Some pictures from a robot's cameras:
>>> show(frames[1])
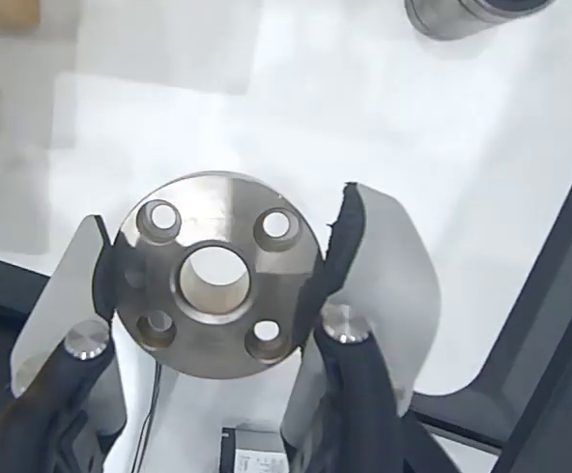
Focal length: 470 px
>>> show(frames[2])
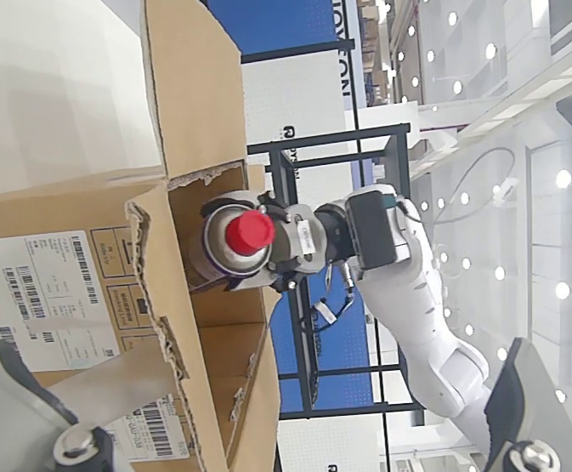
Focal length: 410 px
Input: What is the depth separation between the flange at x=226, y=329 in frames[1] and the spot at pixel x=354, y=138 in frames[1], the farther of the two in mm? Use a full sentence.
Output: Relative to the camera, the spot at pixel x=354, y=138 in frames[1] is deeper than the flange at x=226, y=329 in frames[1] by 183 mm.
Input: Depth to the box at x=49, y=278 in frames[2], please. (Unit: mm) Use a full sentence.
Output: The depth at the box at x=49, y=278 in frames[2] is 279 mm.
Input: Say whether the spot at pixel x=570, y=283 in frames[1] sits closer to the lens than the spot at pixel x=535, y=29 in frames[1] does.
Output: No.
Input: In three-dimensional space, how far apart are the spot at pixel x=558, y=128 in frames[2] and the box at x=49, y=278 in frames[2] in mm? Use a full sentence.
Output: A string stretched from the spot at pixel x=558, y=128 in frames[2] to the box at x=49, y=278 in frames[2] would measure 6011 mm.
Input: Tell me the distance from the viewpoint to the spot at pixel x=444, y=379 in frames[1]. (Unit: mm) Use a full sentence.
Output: The spot at pixel x=444, y=379 in frames[1] is at a depth of 340 mm.
